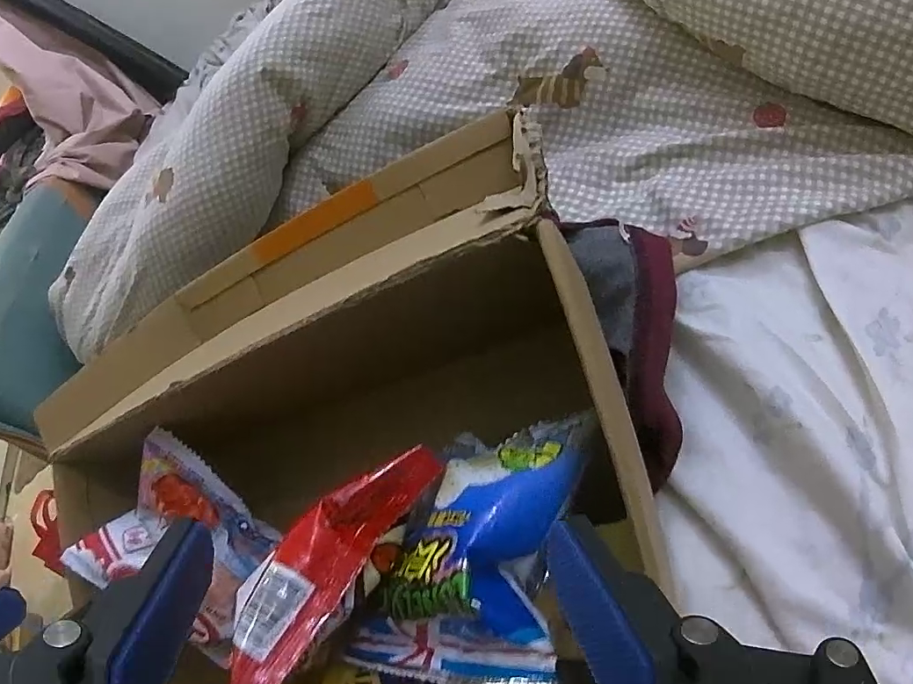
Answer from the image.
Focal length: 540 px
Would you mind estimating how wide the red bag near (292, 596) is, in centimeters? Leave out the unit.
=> 2.8
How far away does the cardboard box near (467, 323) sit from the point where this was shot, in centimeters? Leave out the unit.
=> 21.8
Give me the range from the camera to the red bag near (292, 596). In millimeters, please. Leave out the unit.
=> 164
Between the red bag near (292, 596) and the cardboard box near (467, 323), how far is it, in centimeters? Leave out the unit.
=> 12.6
